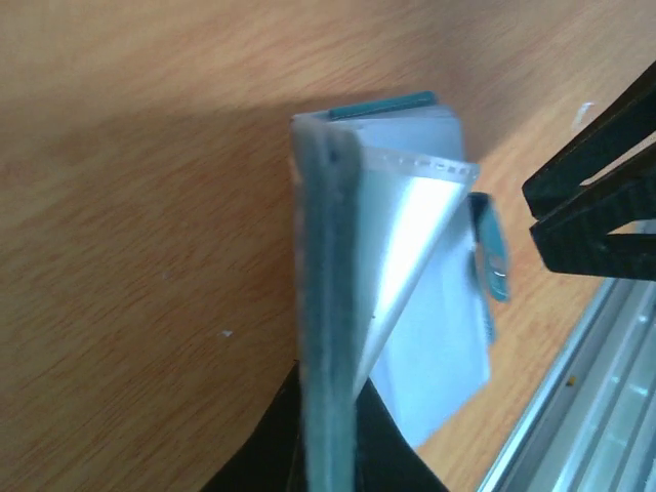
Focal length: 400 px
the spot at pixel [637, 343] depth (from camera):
239 millimetres
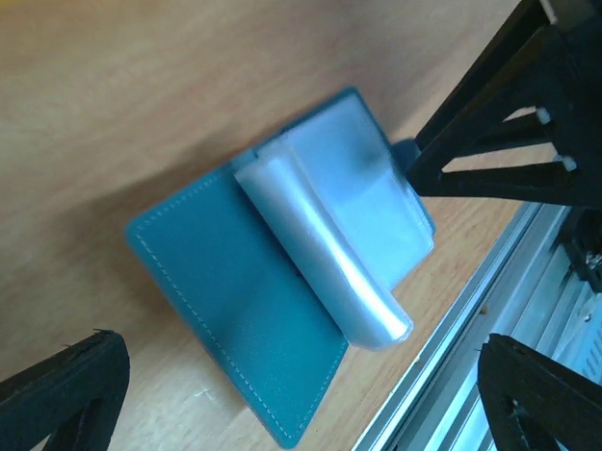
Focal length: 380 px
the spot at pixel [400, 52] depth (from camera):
243 millimetres
